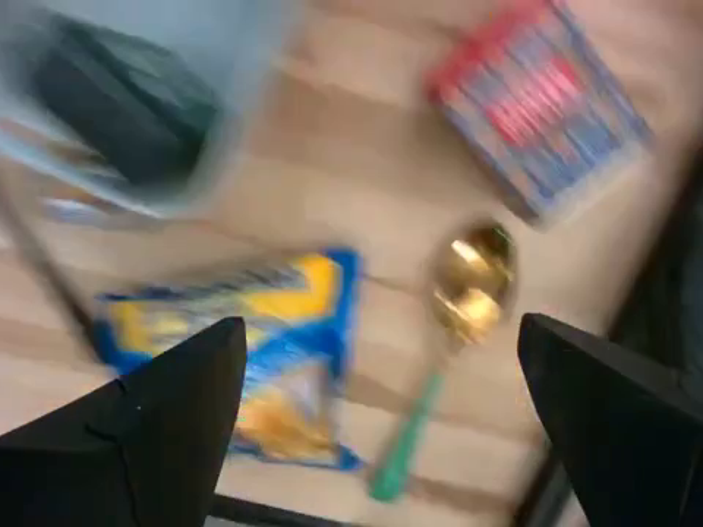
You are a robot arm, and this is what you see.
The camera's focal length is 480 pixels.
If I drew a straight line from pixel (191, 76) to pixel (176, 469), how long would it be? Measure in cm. approximately 21.5 cm
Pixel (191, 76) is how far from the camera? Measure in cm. approximately 23.8 cm
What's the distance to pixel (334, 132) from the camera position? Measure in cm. approximately 24.7 cm
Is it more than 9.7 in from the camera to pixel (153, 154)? no
